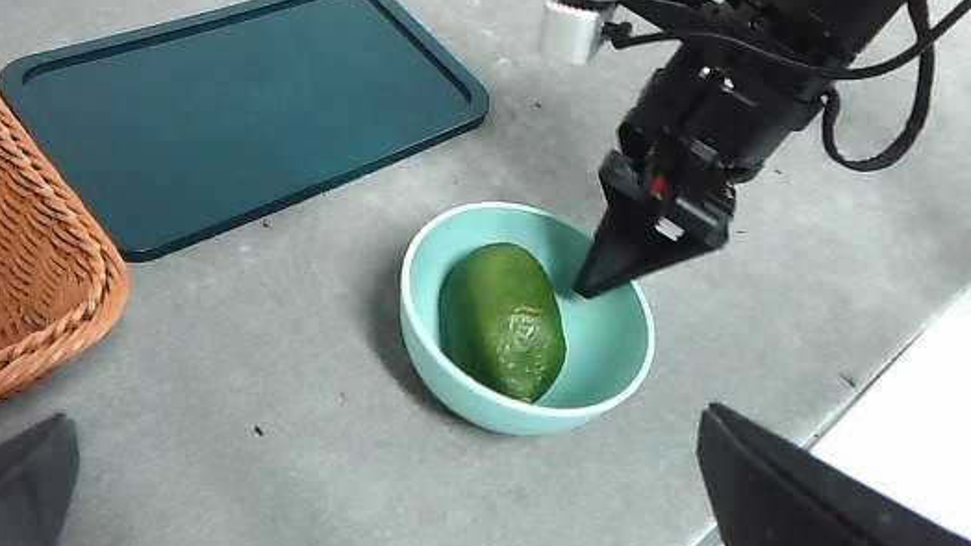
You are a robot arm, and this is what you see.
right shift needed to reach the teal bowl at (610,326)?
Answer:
Yep.
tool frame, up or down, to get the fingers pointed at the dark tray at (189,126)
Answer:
down
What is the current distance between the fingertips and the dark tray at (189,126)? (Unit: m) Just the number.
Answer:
0.400
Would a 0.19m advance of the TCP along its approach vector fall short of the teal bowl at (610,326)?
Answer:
Yep.
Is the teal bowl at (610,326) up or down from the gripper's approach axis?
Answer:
down
